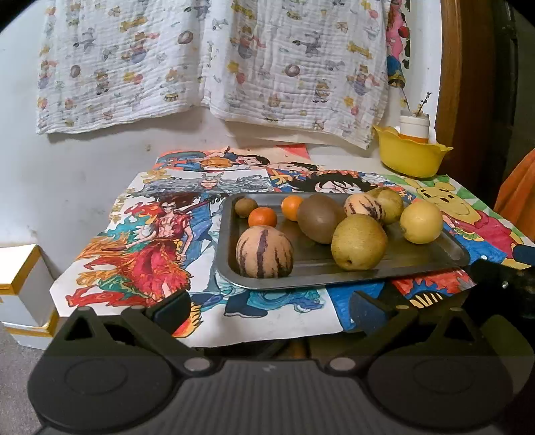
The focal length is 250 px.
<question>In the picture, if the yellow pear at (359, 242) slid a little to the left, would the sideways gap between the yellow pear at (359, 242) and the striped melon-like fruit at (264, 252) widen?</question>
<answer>no</answer>
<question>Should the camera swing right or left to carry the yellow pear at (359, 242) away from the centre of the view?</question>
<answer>left</answer>
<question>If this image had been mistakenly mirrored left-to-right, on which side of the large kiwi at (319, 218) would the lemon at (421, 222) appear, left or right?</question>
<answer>left</answer>
